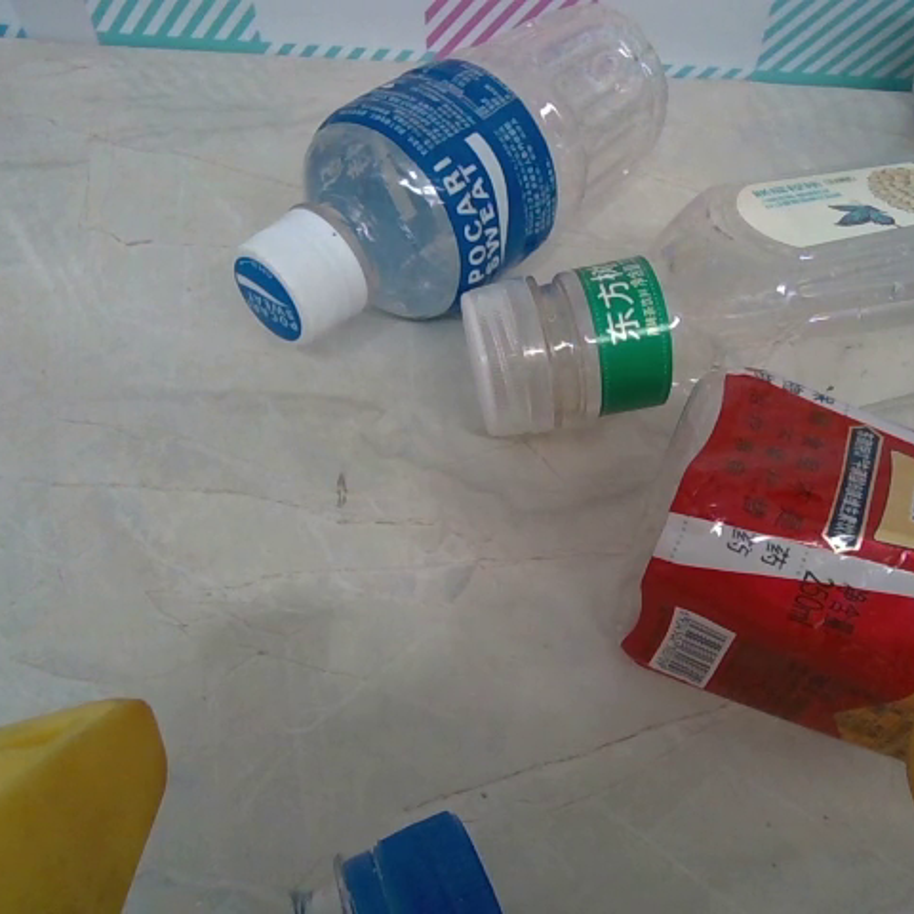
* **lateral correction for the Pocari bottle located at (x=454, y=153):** 2.0 cm to the left
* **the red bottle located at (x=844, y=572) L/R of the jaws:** right
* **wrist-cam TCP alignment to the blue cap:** 1.8 cm to the left and 2.7 cm down
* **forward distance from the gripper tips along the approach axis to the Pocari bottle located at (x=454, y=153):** 14.3 cm
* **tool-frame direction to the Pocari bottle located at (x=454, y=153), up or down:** up
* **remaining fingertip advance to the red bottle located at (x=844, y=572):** 3.3 cm
